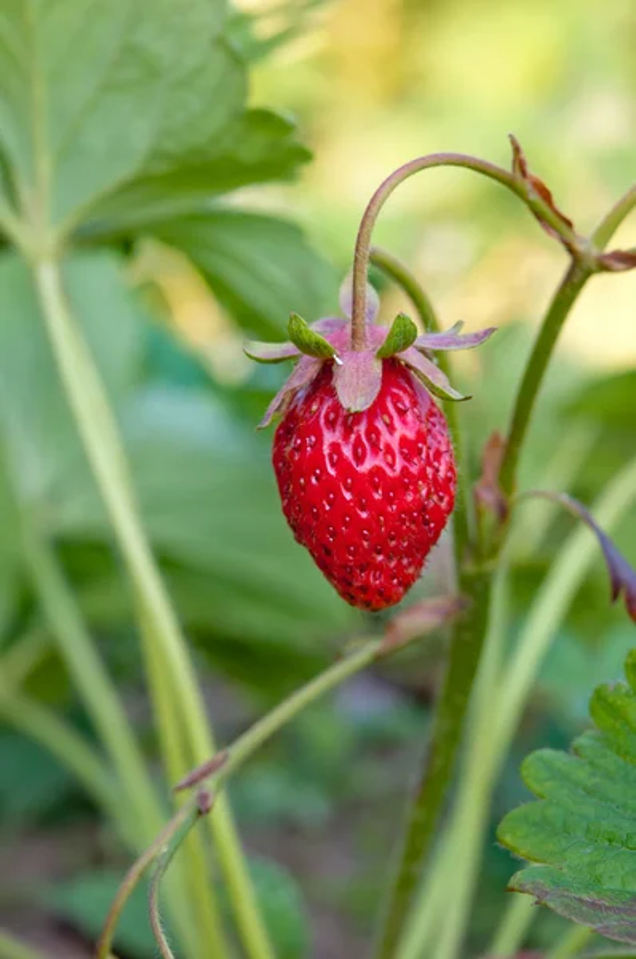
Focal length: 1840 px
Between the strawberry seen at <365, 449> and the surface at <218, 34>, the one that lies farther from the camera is the surface at <218, 34>.
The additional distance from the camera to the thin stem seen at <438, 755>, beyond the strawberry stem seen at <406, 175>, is 3.1 cm.
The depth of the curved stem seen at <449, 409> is 15.8 cm.
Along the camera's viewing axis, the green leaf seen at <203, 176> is 18.7 cm out.
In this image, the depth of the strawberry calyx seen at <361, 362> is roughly 14.2 cm.
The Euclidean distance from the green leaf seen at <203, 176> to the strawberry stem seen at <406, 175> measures 5.3 cm.
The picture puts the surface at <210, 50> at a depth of 17.3 cm.
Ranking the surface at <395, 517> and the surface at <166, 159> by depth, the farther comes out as the surface at <166, 159>.
